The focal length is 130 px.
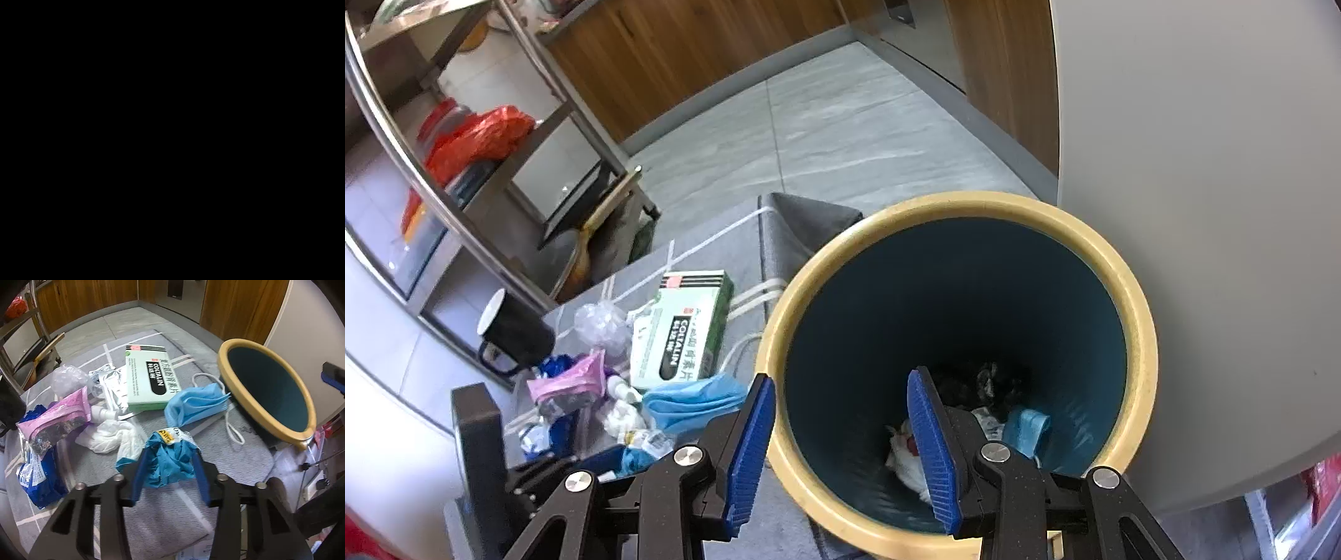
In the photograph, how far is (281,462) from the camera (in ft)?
0.51

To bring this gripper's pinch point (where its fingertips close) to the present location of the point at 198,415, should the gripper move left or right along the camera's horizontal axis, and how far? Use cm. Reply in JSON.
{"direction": "right", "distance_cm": 3.1}

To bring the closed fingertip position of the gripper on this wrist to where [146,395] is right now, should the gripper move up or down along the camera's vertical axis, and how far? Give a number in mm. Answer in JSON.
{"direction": "up", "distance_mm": 65}

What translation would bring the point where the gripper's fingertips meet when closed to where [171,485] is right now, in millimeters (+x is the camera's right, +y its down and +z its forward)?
(0, 35, 1)

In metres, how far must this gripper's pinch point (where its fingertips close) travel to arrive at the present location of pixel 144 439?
0.04

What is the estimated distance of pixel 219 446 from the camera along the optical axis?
154 millimetres

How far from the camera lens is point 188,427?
16.4 cm

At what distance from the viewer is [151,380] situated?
0.16 metres

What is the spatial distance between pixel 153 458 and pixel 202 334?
773mm

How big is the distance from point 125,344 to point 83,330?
1.14 metres

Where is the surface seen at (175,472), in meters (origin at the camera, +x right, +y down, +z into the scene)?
(0.004, 0.043, 0.104)

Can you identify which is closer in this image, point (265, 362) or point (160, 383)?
point (160, 383)

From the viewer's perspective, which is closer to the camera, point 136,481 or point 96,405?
point 136,481

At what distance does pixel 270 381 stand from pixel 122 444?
0.39 metres

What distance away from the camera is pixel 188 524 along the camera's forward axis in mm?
110

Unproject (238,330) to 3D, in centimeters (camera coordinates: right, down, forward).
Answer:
(29.4, -39.6, 42.2)

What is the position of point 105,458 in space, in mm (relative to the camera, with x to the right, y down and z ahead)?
(-79, 45, 142)

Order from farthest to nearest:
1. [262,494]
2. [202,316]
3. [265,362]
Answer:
[202,316] > [265,362] > [262,494]

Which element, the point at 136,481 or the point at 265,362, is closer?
the point at 136,481

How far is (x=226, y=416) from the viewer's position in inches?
6.78

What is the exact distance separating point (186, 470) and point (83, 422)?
0.430 feet

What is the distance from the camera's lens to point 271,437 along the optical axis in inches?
6.22

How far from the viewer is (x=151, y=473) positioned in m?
0.11

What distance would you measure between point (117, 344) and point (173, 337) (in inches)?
22.46

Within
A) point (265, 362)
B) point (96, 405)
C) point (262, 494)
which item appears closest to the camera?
point (262, 494)

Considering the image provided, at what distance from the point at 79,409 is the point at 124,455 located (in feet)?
0.24

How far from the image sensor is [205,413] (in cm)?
14.8
